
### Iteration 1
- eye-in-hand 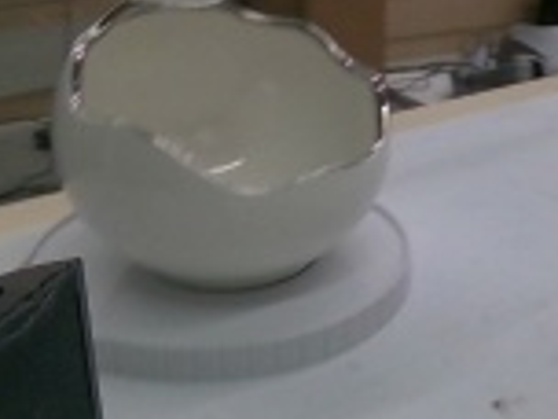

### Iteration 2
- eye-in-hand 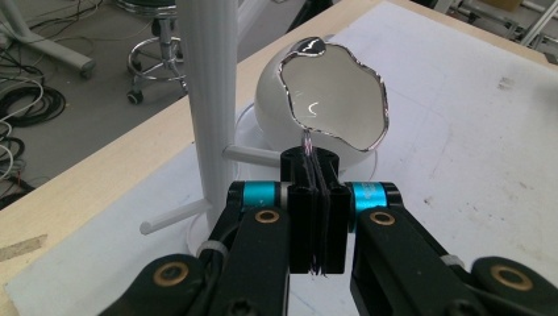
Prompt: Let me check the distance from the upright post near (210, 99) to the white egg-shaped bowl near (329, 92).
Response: 21.6 cm

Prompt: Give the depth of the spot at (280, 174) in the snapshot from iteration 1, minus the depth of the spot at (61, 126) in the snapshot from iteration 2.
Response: -74.8 cm

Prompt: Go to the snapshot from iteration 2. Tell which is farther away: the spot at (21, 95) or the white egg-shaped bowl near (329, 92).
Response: the spot at (21, 95)

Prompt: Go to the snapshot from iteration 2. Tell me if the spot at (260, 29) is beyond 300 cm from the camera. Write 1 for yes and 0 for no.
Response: 0

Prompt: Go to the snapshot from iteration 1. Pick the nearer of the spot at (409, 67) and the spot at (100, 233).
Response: the spot at (100, 233)

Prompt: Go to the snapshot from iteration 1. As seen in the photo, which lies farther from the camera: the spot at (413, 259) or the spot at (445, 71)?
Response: the spot at (445, 71)

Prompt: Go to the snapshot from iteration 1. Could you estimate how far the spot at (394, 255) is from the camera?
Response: 35.8 cm

